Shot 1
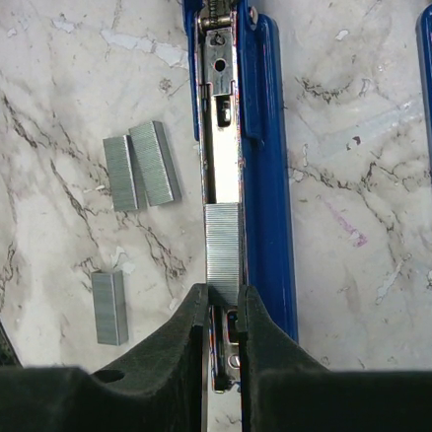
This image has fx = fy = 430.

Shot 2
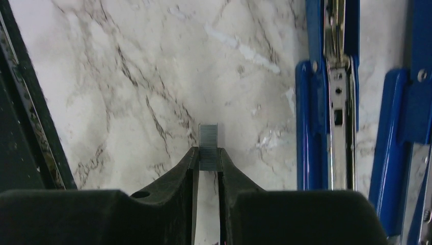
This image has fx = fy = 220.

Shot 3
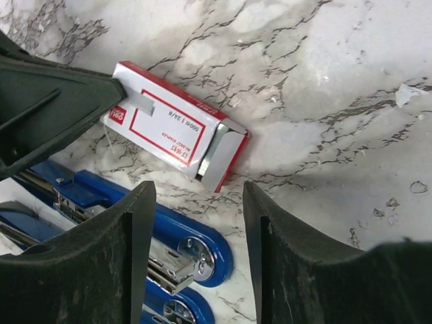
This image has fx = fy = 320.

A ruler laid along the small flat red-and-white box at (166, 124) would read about 3 in.
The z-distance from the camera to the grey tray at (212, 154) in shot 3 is 7 in.
